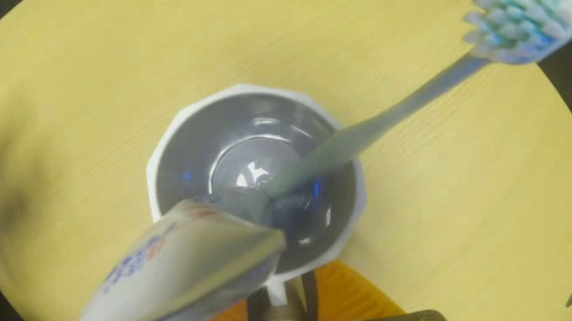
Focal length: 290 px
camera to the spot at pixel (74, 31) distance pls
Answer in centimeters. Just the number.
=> 23.9
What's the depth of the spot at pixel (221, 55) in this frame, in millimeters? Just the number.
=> 237
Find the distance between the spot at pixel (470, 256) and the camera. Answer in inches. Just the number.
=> 7.7
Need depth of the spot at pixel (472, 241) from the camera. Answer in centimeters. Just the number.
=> 19.8
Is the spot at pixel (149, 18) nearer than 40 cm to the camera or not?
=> yes
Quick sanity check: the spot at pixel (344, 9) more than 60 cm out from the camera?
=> no
